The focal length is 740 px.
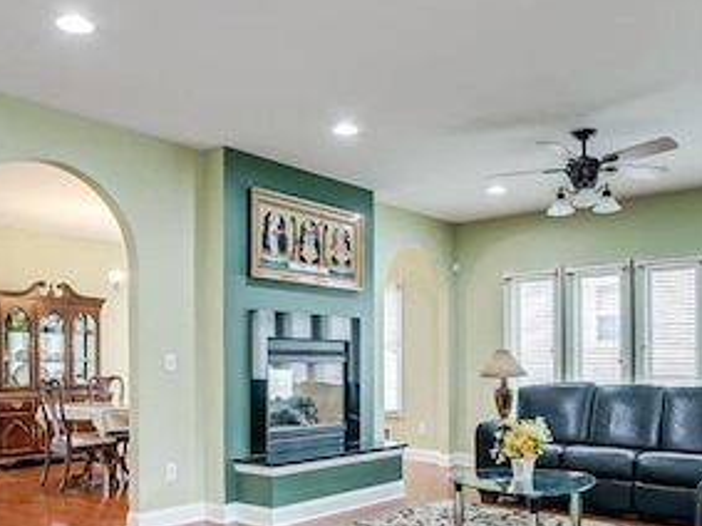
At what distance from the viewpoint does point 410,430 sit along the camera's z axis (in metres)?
8.90

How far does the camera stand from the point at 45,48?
157 inches

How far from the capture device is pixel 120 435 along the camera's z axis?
21.8 feet

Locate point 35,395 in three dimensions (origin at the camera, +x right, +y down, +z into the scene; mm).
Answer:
(-3545, 1514, 8262)

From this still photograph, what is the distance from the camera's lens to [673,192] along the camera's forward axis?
7192 millimetres

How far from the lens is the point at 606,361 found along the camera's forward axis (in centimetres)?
738

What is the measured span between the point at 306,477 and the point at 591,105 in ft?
10.7

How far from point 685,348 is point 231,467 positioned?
14.2 feet

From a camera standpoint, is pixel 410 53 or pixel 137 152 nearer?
pixel 410 53

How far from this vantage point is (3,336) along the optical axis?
27.1ft

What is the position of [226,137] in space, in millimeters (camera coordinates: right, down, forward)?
(-899, -883, 5576)

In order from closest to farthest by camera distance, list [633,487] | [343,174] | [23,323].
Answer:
[633,487], [343,174], [23,323]

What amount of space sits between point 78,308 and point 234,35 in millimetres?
6035

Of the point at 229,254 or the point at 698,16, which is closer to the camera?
the point at 698,16

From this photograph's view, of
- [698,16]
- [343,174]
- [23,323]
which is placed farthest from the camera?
[23,323]

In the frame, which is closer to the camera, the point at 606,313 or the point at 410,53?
the point at 410,53

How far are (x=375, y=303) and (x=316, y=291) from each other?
1049 millimetres

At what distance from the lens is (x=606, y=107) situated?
4906 mm

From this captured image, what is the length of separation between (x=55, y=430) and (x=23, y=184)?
2.36 metres

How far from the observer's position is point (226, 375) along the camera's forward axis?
18.3 ft

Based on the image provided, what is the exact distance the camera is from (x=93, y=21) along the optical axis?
3.69m

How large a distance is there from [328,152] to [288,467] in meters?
2.46

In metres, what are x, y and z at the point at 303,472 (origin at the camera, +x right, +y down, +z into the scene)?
(-0.36, 1.60, 5.46)
